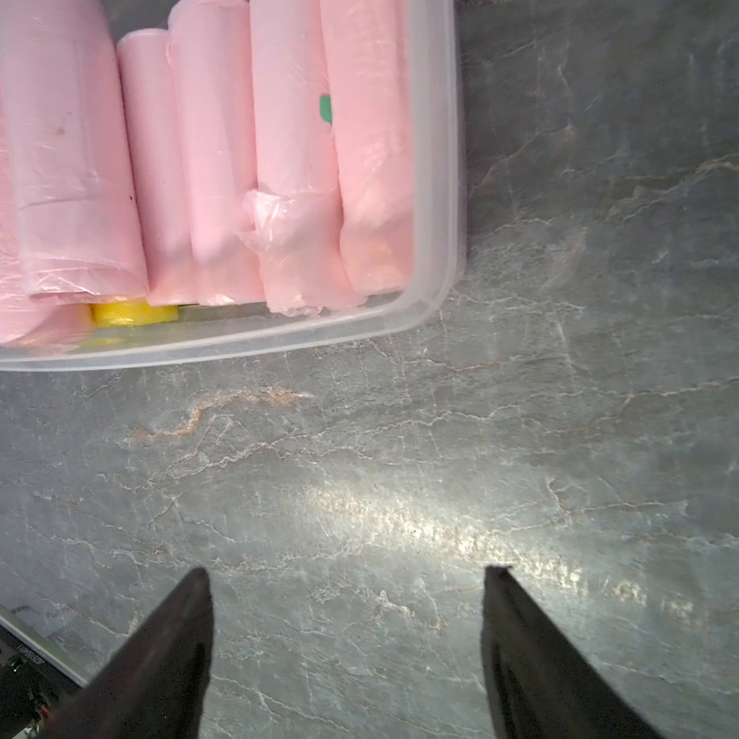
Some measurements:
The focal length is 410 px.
The alignment correction needed for the pink roll at [58, 60] in the gripper frame is 12.0 cm to the left and 11.6 cm up.
The approach depth from the fingertips to the pink roll at [58, 60] is about 14.4 cm.
